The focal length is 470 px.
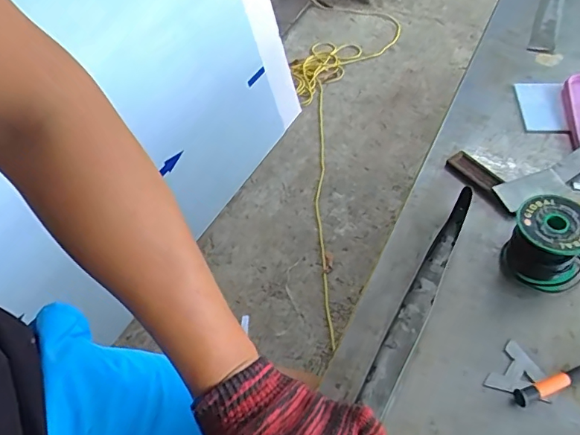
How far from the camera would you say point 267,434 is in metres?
0.333

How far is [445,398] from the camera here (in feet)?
1.330

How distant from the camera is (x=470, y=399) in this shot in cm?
40.3

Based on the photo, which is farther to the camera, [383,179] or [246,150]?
[246,150]

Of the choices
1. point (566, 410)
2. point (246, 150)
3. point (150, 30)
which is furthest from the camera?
point (246, 150)

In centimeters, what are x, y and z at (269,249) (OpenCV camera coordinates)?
(-6.2, 9.7, 146.3)

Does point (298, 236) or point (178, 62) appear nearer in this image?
point (298, 236)

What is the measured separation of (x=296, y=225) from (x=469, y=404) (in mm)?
1157

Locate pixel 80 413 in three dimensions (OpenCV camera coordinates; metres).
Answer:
(-0.174, 0.164, 0.410)

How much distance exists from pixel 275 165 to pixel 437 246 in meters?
1.290

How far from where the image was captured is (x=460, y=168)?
22.65 inches

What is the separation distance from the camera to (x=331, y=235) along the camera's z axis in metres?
1.508

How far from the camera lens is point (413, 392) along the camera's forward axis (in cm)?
41.3

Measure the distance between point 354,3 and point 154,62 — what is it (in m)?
1.130

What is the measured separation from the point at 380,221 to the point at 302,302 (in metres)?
0.395

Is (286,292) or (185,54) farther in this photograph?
(185,54)

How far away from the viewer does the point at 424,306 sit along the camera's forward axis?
46.3 cm

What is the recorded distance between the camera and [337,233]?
150.5 cm

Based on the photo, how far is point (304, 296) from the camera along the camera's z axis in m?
1.360

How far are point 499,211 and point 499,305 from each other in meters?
0.131

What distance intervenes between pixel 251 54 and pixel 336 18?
2.905 feet

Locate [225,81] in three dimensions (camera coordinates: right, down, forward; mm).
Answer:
(-228, -490, 1730)

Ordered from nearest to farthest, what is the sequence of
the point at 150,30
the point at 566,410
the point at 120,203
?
the point at 120,203 → the point at 566,410 → the point at 150,30
